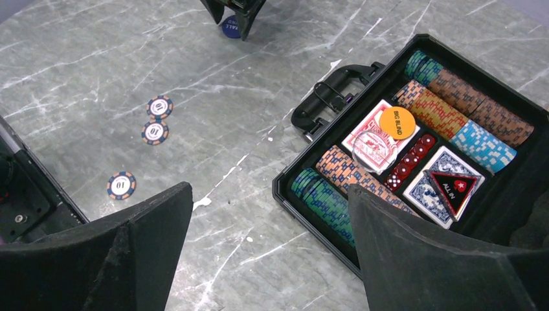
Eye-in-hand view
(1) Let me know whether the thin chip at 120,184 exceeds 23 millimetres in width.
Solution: Yes.
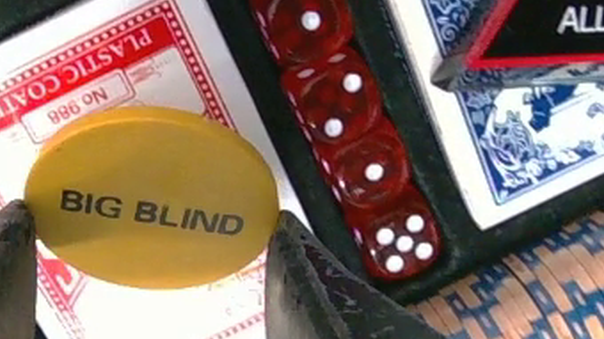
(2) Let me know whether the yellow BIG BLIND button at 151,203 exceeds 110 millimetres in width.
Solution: No.
